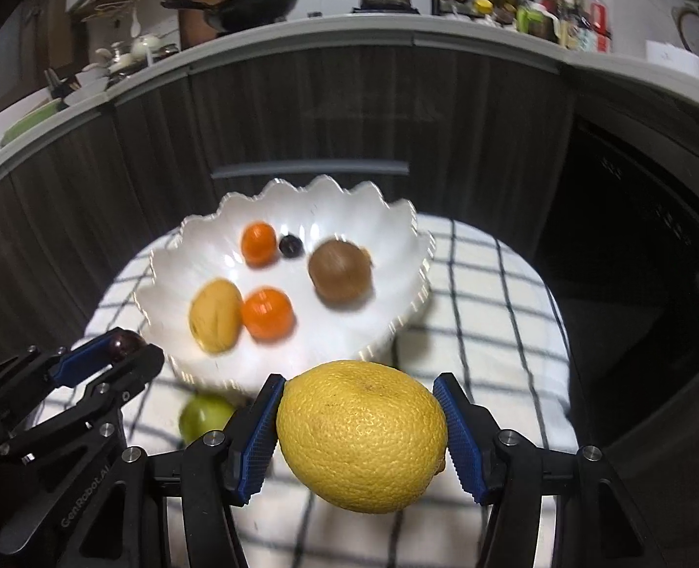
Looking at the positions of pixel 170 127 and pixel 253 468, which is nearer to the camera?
pixel 253 468

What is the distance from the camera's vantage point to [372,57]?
55.2 cm

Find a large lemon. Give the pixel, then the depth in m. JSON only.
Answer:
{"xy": [362, 435], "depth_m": 0.075}

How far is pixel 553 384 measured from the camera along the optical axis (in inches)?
8.42

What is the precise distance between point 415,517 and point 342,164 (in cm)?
76.8

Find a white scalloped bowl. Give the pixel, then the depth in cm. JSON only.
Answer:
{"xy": [395, 237], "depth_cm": 30.8}

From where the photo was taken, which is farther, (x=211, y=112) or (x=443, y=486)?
(x=211, y=112)

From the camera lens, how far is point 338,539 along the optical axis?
0.475 feet

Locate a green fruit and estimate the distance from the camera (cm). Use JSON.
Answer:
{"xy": [205, 415], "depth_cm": 17.6}

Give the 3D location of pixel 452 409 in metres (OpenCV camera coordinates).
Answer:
(0.033, 0.040, 0.086)

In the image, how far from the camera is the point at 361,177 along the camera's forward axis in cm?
76.7

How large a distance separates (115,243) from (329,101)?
866 millimetres

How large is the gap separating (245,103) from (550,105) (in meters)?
0.780

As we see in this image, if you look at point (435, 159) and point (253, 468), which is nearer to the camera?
point (253, 468)

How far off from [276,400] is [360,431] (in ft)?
0.113

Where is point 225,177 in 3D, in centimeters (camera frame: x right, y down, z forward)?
(-37.9, -32.7, 82.7)

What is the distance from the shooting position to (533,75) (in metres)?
0.485

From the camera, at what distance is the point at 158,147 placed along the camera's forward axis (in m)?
0.765

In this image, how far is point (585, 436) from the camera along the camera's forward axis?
0.418 m

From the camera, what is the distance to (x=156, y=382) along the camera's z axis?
0.238 metres
